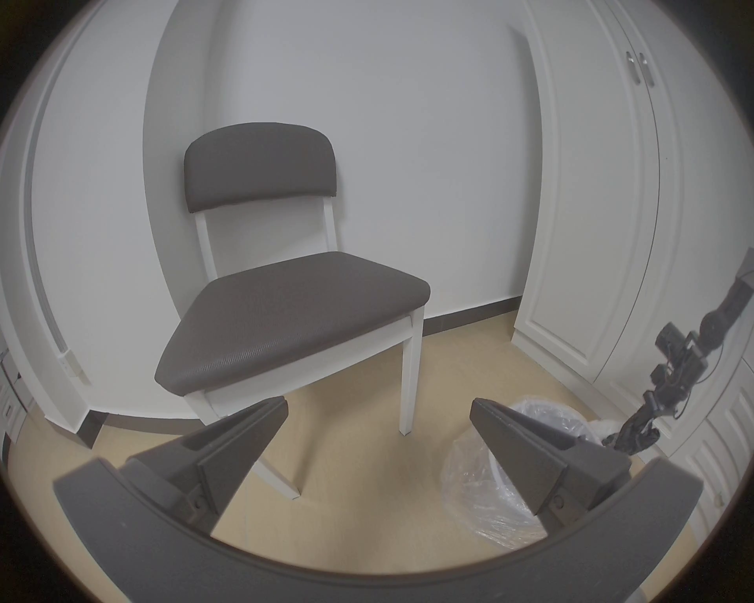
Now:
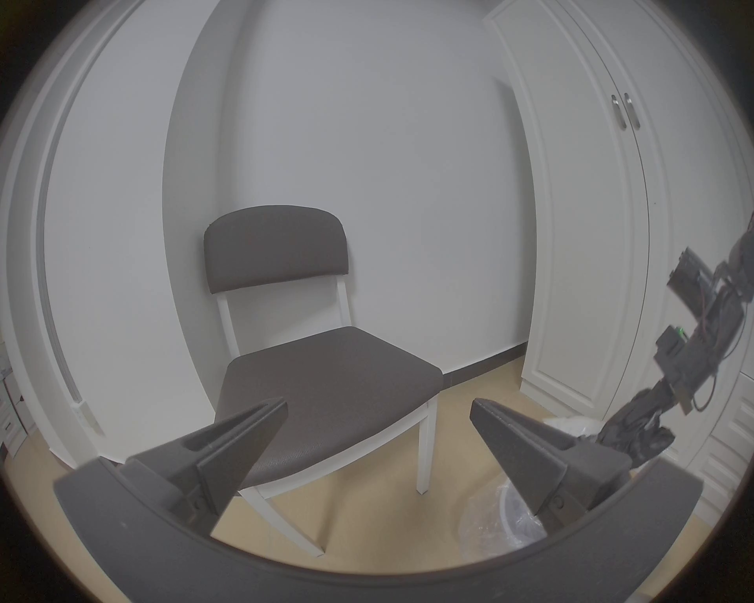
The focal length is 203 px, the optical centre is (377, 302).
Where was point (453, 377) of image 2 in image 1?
[444, 321]
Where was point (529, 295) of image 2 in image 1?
[528, 247]
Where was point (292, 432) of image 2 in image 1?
[251, 332]
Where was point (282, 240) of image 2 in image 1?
[266, 155]
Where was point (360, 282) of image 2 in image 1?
[349, 208]
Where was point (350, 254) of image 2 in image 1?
[340, 177]
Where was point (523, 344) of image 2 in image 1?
[518, 297]
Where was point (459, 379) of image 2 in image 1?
[449, 325]
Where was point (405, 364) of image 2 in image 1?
[389, 277]
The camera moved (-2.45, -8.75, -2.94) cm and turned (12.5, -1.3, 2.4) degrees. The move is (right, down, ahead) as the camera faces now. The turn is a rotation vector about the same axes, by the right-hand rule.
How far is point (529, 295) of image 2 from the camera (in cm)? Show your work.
Same point in image 1: (528, 247)
Lens distortion: too large to triangulate
Depth by eye ≈ 98.0 cm
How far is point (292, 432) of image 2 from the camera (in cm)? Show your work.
Same point in image 1: (251, 332)
Lens distortion: too large to triangulate
Depth by eye ≈ 23.0 cm
